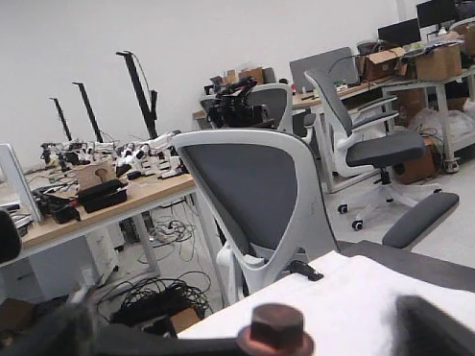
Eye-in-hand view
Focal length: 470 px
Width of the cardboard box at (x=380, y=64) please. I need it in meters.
Roughly 0.176 m.
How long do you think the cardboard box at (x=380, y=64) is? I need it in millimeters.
It comes to about 255 mm.
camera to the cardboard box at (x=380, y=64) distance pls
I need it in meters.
That's 3.387 m.
